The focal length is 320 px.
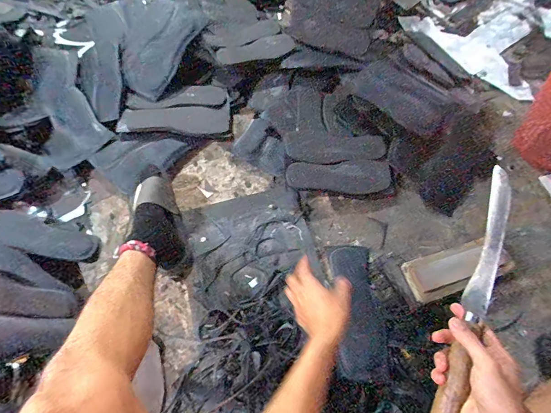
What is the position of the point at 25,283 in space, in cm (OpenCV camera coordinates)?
(-49.6, 15.2, 65.4)

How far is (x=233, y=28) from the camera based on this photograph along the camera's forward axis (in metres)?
0.956

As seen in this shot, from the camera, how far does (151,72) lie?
91.6 cm

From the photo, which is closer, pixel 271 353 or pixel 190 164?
pixel 271 353

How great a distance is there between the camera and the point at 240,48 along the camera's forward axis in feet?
3.144

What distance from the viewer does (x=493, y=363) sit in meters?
0.337

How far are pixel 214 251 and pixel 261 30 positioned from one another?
679 mm

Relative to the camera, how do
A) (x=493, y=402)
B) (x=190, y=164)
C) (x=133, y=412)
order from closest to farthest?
1. (x=493, y=402)
2. (x=133, y=412)
3. (x=190, y=164)

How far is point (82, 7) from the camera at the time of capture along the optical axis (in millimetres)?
1103

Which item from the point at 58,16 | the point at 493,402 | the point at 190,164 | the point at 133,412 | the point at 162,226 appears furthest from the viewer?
the point at 58,16

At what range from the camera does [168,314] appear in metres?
0.681

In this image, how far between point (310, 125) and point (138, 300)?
596mm

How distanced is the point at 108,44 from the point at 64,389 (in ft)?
3.091

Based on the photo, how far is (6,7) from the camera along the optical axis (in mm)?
1050

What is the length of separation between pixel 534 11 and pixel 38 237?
178.6cm

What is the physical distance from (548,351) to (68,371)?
2.617ft

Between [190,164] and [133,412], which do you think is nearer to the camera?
[133,412]

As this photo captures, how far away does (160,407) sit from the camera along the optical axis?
58.6 centimetres

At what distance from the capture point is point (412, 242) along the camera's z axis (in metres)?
0.733

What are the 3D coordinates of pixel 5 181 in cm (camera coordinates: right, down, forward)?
(-63.8, -5.9, 78.4)

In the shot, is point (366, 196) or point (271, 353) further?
point (366, 196)

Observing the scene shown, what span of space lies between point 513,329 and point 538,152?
48.9 cm

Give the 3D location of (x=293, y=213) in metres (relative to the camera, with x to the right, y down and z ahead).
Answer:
(0.044, 0.017, 0.782)
